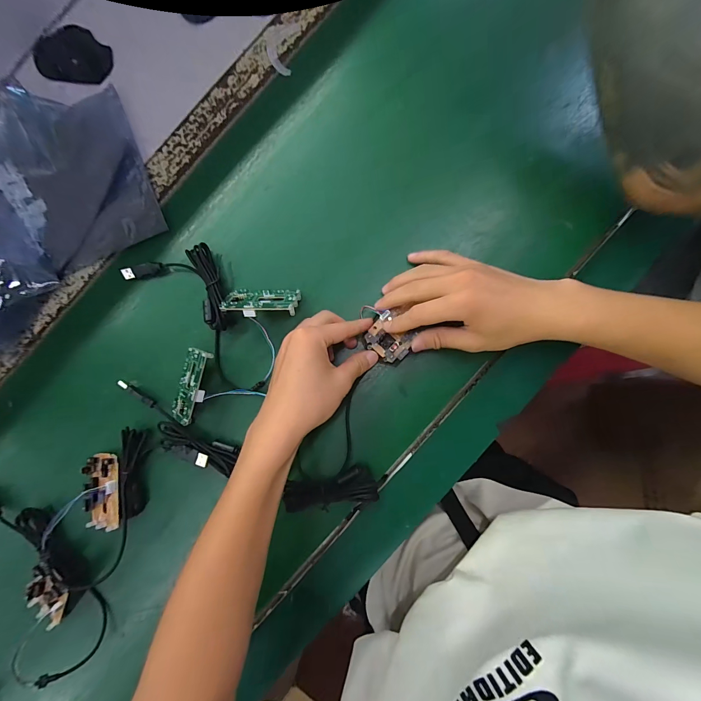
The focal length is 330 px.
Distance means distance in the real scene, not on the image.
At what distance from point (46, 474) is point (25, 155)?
40.7 cm

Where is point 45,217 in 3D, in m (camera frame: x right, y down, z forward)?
(-0.391, -0.171, 0.420)

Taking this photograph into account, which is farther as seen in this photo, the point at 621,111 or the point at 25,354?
the point at 25,354

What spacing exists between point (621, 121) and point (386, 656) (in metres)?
0.535

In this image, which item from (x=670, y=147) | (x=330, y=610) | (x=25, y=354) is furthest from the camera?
(x=25, y=354)

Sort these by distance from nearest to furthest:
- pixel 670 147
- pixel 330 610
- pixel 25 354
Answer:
1. pixel 670 147
2. pixel 330 610
3. pixel 25 354

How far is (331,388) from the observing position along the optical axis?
294 mm

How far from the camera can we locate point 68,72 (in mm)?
433

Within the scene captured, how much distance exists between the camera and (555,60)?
12.82 inches

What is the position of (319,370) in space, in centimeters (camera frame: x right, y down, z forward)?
(-2.8, 1.8, 29.0)

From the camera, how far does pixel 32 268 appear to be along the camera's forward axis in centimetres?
39.1

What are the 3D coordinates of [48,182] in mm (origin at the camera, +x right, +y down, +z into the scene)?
(-388, -216, 421)

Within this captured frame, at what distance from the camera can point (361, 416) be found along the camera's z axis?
35.5 cm

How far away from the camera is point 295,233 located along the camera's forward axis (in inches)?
15.08

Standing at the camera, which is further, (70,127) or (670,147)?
(70,127)

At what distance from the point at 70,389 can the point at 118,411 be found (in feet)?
0.219

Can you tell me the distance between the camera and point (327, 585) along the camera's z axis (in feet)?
1.143

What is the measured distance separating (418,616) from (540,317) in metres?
0.332

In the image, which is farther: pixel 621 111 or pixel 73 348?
pixel 73 348

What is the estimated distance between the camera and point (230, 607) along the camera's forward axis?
0.251 m

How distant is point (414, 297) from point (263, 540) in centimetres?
25.5

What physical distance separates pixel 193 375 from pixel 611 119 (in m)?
0.457

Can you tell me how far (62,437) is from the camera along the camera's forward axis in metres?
0.416
